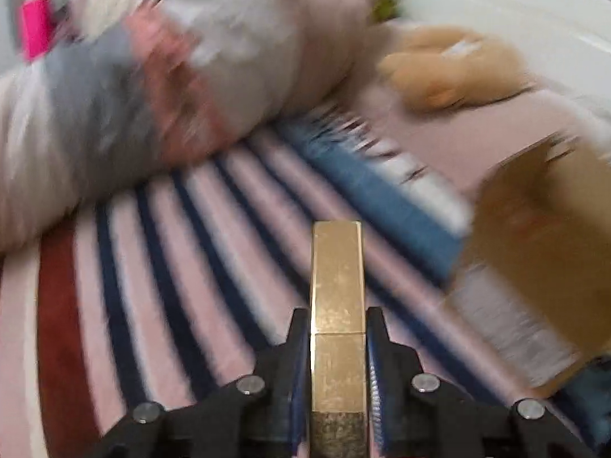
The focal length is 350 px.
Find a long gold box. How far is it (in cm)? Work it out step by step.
Pixel: (337, 297)
Edge pixels: (308, 348), (367, 348)
Span in pixels = 367 - 308 = 59 px
Real span ~ 1.8 cm
Distance from the camera = focal length * real span / span in pixels = 350 * 1.8 / 59 = 10.7 cm
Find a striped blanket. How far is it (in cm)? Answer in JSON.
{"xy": [112, 326], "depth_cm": 31.8}
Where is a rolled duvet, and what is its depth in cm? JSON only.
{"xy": [140, 98], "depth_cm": 42.4}
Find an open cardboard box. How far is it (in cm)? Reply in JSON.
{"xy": [565, 263], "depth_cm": 18.7}
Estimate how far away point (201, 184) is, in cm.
51.4
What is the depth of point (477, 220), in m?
0.24
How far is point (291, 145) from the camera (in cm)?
60.0
